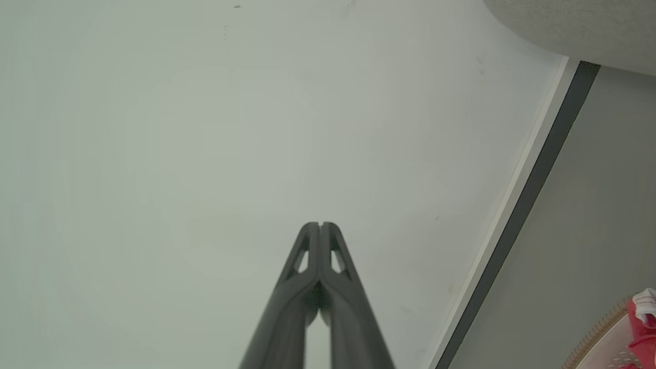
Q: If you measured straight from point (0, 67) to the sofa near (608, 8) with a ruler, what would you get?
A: The Euclidean distance from point (0, 67) to the sofa near (608, 8) measures 73.3 cm.
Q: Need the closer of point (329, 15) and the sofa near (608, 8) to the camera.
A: Checking point (329, 15) against the sofa near (608, 8), the one with less depth is the sofa near (608, 8).
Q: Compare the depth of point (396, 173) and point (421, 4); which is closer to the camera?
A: Out of point (396, 173) and point (421, 4), closest to the camera is point (421, 4).
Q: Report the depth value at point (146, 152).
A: The camera is separated from point (146, 152) by 54.5 cm.
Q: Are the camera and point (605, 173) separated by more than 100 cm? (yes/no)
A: no
